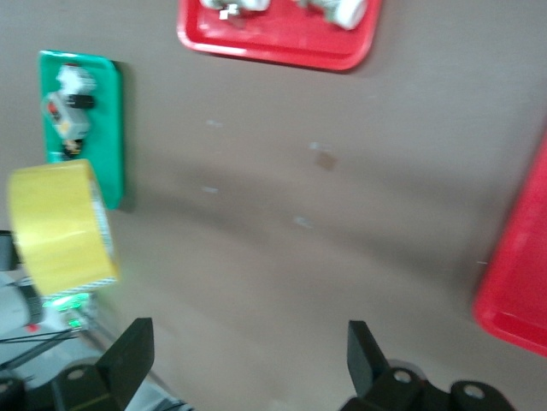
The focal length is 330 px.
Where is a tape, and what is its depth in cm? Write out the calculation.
Pixel: (60, 222)
Endpoints: (48, 164), (73, 292)
Apparent span = sqrt((73 - 48)**2 + (292 - 164)**2) = 130 px
True span ~ 12.2 cm
Depth = focal length * true span / apparent span = 330 * 12.2 / 130 = 31.0 cm
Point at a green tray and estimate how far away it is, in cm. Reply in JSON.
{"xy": [103, 147], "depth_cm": 76.7}
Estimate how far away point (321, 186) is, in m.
0.539
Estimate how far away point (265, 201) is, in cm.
59.8
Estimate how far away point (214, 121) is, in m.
0.609
